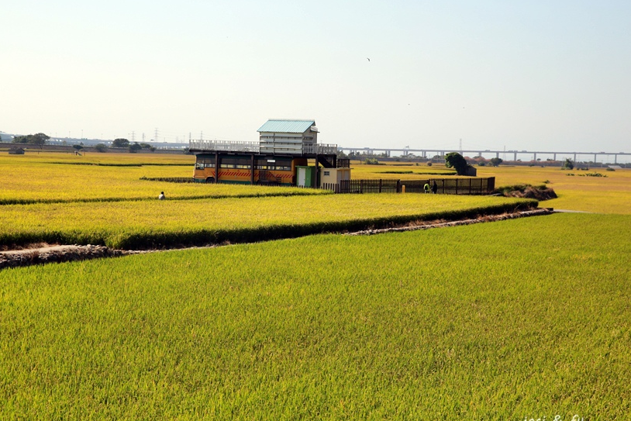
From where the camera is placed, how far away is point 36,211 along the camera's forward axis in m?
25.0

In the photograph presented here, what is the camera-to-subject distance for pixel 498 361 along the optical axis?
361 inches

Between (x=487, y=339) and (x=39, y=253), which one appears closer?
(x=487, y=339)

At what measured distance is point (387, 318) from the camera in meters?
11.5

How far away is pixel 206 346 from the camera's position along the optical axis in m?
9.60

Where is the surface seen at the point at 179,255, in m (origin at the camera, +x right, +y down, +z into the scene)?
(-3.93, 1.30, 17.88)

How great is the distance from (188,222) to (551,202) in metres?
35.8

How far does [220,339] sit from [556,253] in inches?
559

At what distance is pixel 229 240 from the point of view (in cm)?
2156

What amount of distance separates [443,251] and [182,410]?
14.4 meters

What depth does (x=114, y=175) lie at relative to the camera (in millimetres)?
56482

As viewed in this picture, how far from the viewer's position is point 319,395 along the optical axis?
7.72 meters

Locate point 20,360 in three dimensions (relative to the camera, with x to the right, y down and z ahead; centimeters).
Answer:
(-413, 209, 874)

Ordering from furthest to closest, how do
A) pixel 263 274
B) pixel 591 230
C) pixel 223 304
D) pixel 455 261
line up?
pixel 591 230 → pixel 455 261 → pixel 263 274 → pixel 223 304

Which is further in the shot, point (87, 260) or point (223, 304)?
point (87, 260)

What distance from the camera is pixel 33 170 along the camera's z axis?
2255 inches

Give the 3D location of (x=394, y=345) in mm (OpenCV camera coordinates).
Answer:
(1282, 2173, 9867)

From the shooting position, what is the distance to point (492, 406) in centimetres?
746

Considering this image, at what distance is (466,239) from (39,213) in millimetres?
16520

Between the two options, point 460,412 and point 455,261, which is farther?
point 455,261

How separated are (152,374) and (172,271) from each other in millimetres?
7333

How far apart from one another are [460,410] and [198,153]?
151 ft

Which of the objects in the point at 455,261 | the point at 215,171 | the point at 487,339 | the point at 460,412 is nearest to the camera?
the point at 460,412
